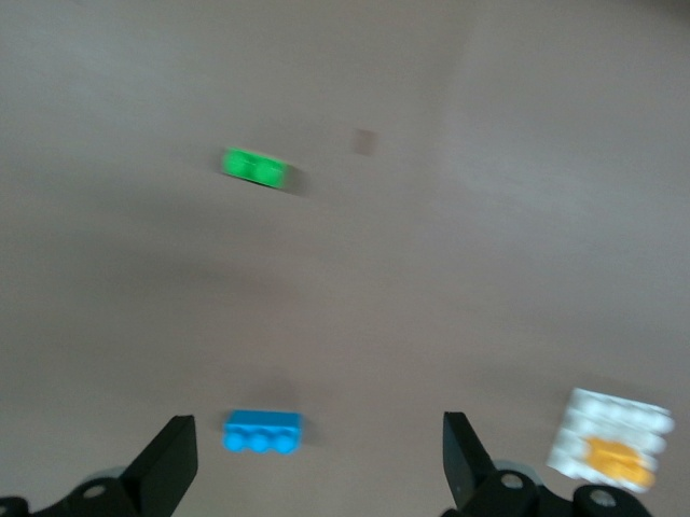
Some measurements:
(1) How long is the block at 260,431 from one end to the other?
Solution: Approximately 10.0 centimetres.
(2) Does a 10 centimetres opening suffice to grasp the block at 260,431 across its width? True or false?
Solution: true
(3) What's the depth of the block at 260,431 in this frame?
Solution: 54.9 centimetres.
